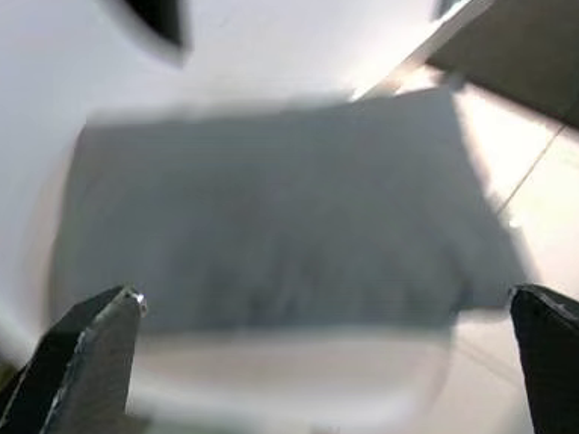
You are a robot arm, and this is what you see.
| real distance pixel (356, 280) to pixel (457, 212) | 0.101 m |
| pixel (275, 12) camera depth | 0.860 m |
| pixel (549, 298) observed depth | 0.101 m |
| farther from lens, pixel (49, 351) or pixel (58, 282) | Pixel (58, 282) |
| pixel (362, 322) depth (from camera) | 0.543 m |
